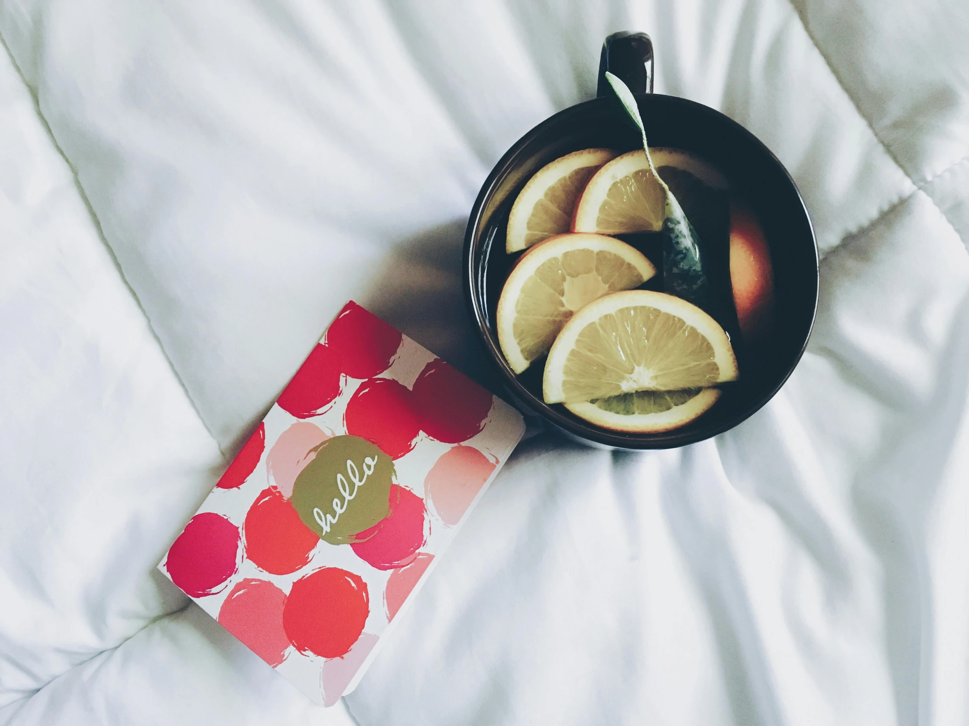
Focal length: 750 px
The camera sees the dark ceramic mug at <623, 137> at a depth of 27.3 centimetres.
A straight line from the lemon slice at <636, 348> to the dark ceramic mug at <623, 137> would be 7.9 centimetres long.
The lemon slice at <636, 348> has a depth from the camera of 25.7 centimetres.
